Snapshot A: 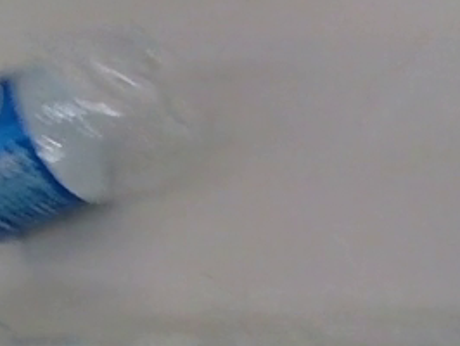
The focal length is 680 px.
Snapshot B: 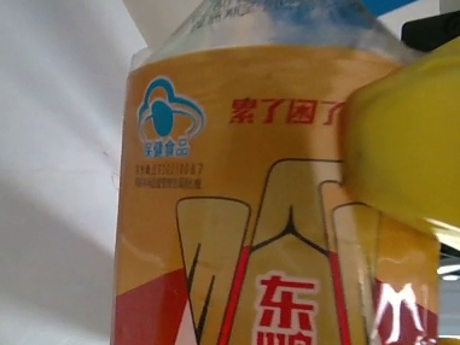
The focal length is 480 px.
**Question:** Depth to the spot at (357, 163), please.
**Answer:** 69 mm

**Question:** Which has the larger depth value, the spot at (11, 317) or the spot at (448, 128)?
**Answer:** the spot at (11, 317)

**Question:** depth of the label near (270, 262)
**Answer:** 69 mm

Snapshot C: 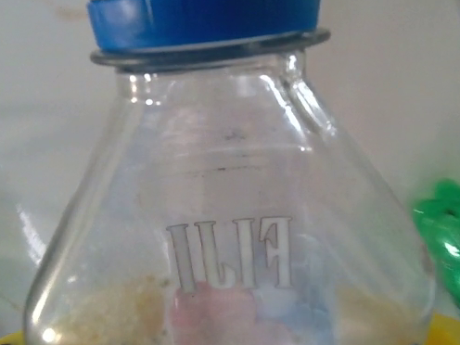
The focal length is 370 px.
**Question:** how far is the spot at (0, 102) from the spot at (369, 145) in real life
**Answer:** 221 mm

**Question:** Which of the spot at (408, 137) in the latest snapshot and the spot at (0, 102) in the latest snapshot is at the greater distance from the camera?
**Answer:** the spot at (408, 137) in the latest snapshot

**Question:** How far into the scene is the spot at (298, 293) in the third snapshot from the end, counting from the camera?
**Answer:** 228 mm

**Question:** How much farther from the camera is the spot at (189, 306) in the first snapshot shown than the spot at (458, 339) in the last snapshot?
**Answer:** 176 mm

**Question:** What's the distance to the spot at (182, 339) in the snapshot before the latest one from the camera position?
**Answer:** 73 mm

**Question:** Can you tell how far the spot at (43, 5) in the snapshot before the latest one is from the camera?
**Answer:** 410 mm

